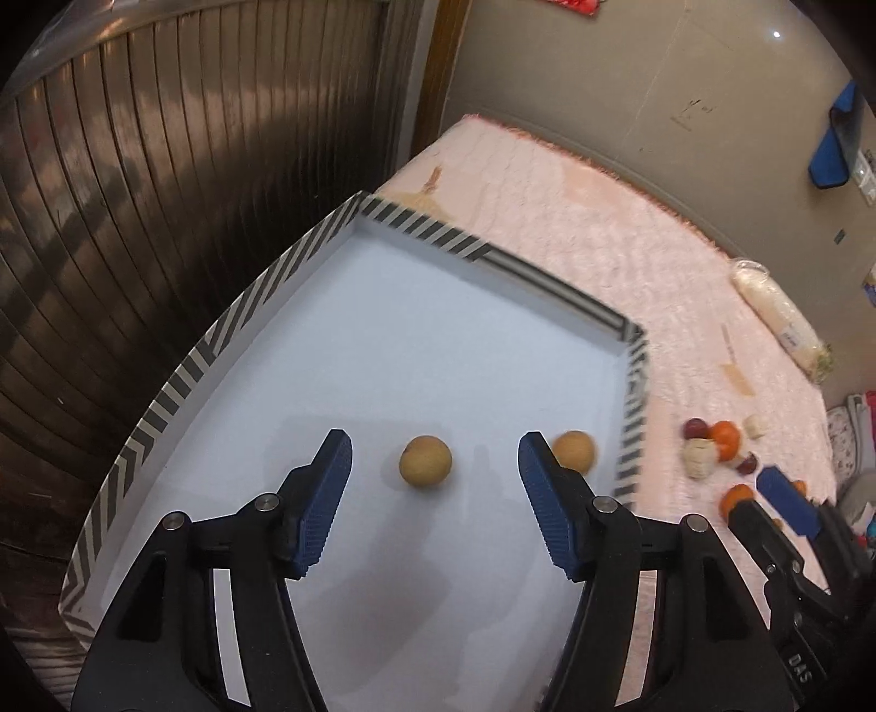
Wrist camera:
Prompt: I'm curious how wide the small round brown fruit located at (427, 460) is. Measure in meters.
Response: Roughly 0.024 m.

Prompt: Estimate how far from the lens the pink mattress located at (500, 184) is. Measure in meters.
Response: Roughly 0.330 m.

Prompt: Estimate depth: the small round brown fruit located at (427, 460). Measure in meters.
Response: Roughly 0.143 m.

